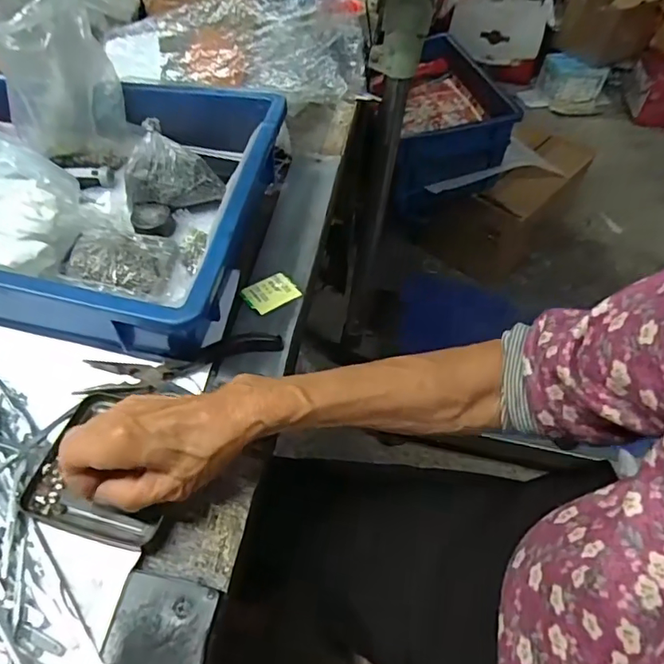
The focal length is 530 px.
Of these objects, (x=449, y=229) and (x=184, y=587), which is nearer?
(x=184, y=587)

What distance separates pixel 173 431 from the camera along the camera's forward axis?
0.294m

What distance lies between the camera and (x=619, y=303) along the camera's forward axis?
317 mm

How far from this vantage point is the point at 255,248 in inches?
19.62

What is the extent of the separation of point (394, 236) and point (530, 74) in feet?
5.102

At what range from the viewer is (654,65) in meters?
2.226

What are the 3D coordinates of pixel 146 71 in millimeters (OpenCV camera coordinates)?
(-245, -341, 675)

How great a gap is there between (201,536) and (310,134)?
0.513m

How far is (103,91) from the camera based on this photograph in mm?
524

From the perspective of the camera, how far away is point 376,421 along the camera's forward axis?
35.9 centimetres

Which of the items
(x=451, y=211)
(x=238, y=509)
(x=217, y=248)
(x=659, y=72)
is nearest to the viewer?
(x=238, y=509)

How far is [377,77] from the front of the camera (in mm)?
777

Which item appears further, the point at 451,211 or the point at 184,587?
the point at 451,211

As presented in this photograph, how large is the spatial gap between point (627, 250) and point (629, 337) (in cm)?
163.8

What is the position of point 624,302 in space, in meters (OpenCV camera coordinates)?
(0.162, -0.016, 0.315)

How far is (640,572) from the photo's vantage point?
25.2cm

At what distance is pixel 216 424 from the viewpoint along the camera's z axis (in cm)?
30.4

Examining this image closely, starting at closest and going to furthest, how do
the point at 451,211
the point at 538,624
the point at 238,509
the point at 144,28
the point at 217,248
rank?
the point at 538,624 < the point at 238,509 < the point at 217,248 < the point at 144,28 < the point at 451,211

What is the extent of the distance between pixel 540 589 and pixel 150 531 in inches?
9.00

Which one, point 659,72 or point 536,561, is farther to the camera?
point 659,72

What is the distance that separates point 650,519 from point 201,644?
23.4 cm

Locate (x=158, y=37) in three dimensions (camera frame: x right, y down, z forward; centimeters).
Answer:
(-22.9, -38.6, 67.8)

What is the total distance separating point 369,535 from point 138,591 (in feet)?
0.710
